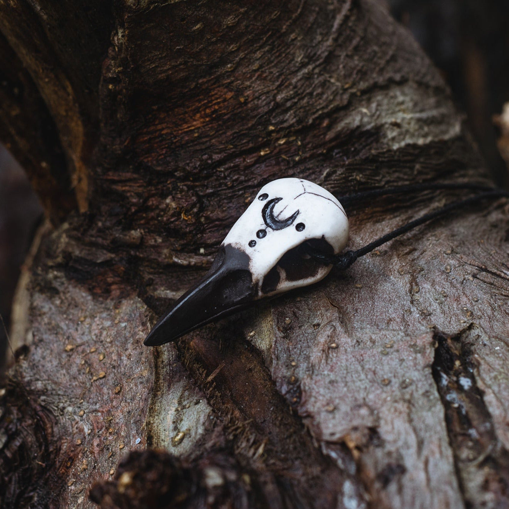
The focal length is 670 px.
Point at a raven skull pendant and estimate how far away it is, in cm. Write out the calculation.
Position in the image: (262, 256)
Opposite edges: (146, 344), (334, 196)
Size in the image = sqrt((334 - 146)^2 + (344 - 196)^2) = 239 px
Actual size ≈ 5.0 cm
Distance = focal length * actual size / size in the image = 670 * 5.0 / 239 = 14.0 cm
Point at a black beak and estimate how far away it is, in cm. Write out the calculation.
Position in the image: (208, 297)
Opposite edges: (148, 345), (249, 260)
Size in the image = sqrt((249 - 148)^2 + (345 - 260)^2) = 132 px
Actual size ≈ 2.8 cm
Distance = focal length * actual size / size in the image = 670 * 2.8 / 132 = 14.2 cm
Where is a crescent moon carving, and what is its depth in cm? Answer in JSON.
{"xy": [273, 219], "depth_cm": 14.2}
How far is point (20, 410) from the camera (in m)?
0.158
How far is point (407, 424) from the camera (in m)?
0.121
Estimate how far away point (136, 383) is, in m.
0.149
